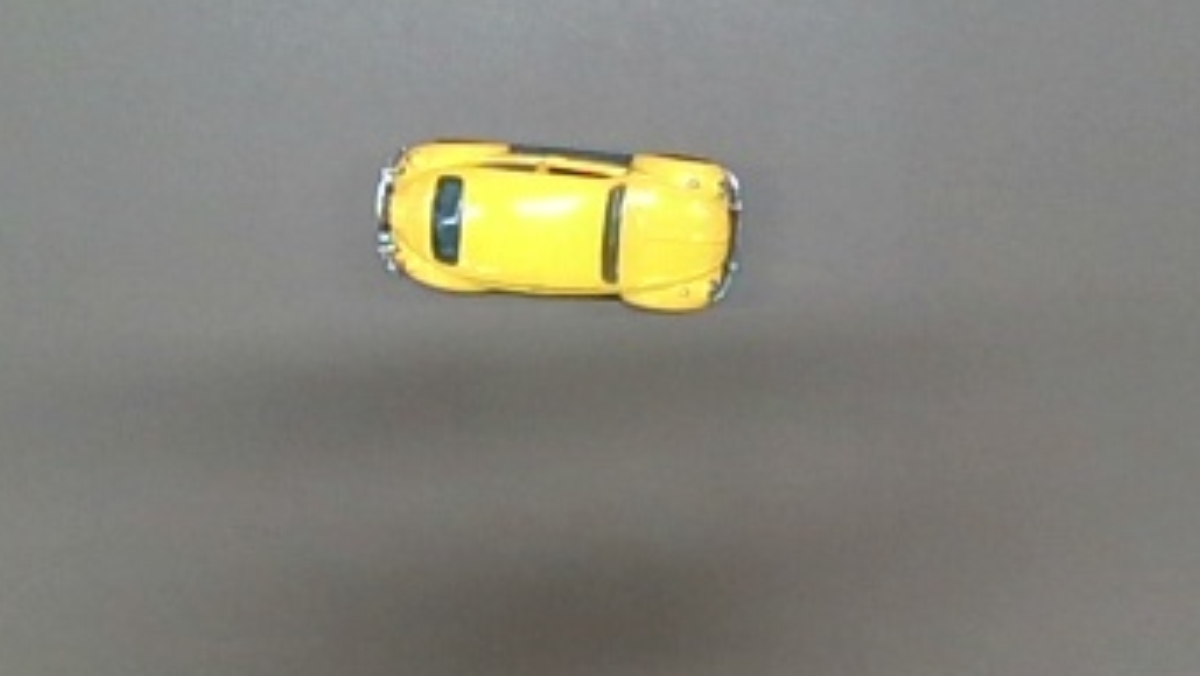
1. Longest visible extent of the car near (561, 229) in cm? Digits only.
11.0
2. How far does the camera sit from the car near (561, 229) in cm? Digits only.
39.6
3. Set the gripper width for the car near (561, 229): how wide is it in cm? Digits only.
4.3
